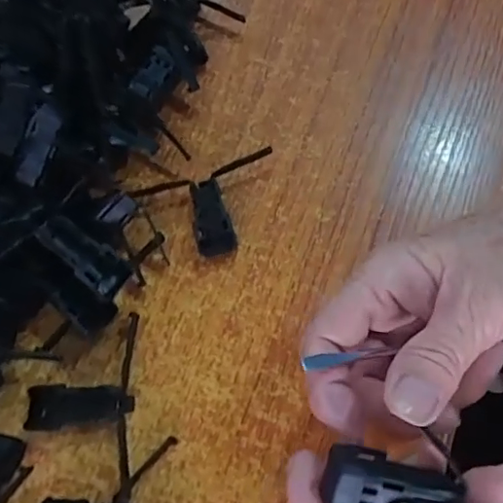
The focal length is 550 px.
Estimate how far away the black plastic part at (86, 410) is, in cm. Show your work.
Edge pixels: (27, 408), (134, 408)
Physical size ~ 5.2 cm
Apparent size = 134 - 27 = 107 px
Distance = focal length * physical size / apparent size = 550 * 5.2 / 107 = 26.7 cm
